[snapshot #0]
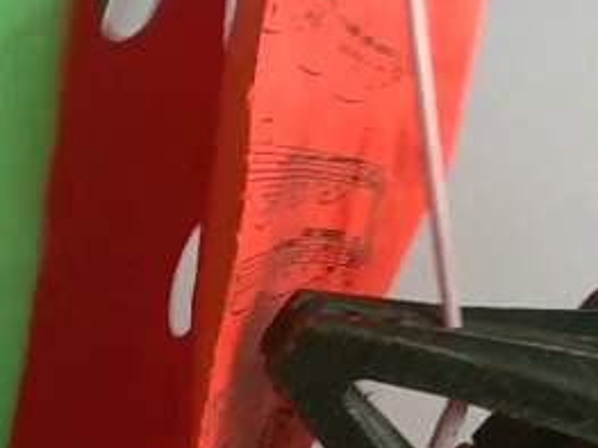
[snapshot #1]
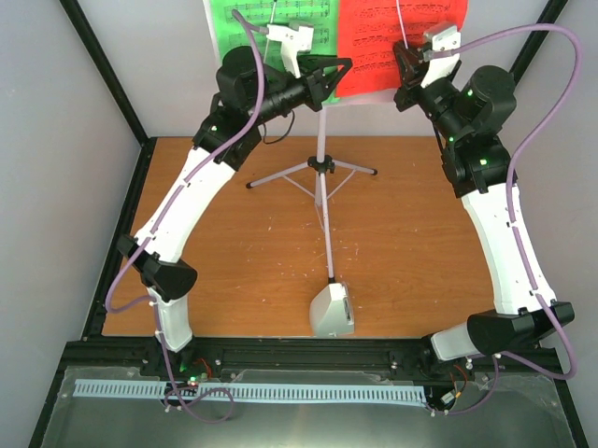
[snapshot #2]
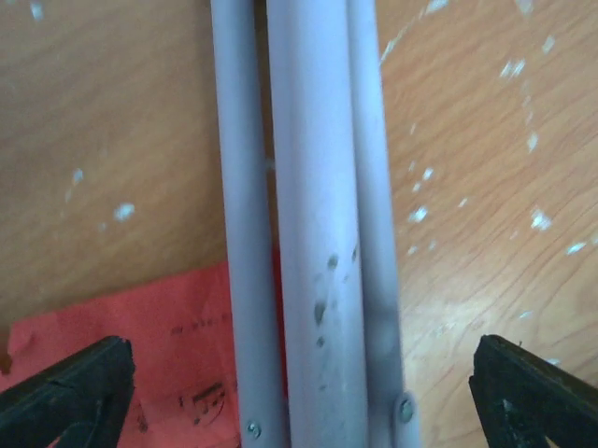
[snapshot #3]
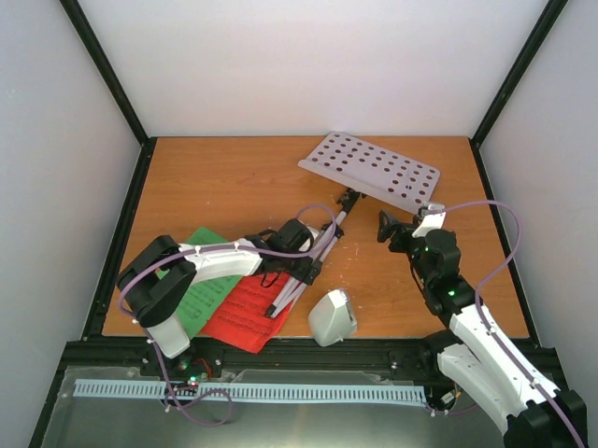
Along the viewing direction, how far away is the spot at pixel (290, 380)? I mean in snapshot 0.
6.2 inches

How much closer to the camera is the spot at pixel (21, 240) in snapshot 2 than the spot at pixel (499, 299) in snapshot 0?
18.8 inches

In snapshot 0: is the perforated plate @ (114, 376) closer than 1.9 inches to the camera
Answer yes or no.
No

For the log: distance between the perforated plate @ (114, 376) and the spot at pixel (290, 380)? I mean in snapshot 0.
1.9 inches

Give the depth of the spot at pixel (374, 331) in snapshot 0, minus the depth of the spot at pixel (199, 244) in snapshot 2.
1.4 inches

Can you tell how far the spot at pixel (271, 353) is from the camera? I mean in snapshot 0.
6.2 inches

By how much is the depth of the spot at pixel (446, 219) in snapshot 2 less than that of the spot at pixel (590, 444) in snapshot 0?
1.5 inches

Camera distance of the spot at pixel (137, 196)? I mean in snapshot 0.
4.4 inches

